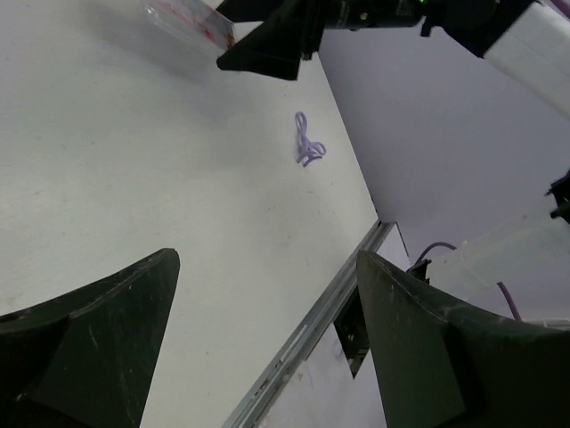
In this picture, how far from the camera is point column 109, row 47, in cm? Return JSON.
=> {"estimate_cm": 33}
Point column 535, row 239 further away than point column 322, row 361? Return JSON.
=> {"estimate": false}
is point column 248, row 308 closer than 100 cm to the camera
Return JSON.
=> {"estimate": true}
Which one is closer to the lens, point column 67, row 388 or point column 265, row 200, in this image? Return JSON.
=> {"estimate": "point column 67, row 388"}
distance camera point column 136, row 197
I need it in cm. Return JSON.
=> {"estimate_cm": 32}
